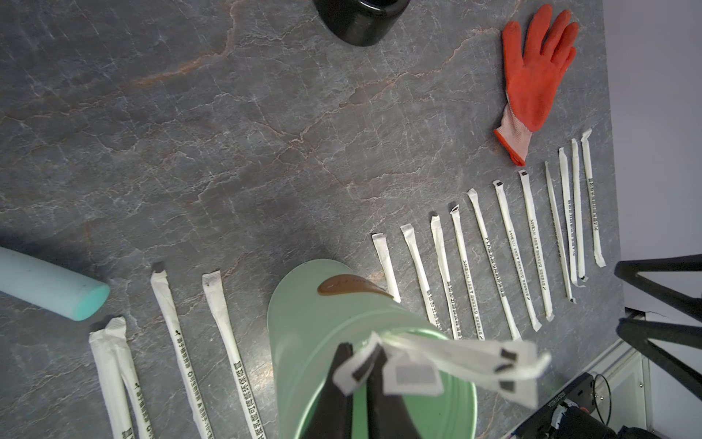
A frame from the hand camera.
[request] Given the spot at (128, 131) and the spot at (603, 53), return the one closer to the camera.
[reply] spot at (128, 131)
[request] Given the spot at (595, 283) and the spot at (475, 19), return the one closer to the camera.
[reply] spot at (475, 19)
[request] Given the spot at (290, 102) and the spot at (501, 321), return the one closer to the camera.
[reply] spot at (290, 102)
